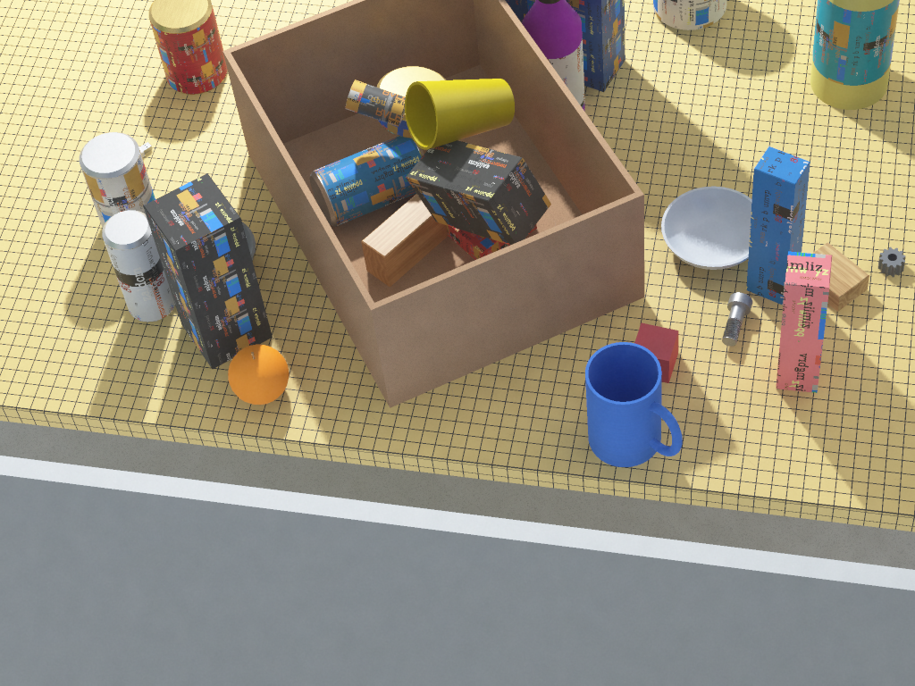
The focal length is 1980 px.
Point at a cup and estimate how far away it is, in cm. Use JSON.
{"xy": [456, 109], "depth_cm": 205.2}
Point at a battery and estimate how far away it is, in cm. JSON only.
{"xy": [376, 103], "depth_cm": 212.4}
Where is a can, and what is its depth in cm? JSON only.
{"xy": [188, 44], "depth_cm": 227.1}
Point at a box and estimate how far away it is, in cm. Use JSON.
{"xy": [209, 269], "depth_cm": 198.7}
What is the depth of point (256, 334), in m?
2.102
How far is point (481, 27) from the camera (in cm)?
226.0
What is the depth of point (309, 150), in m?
2.272
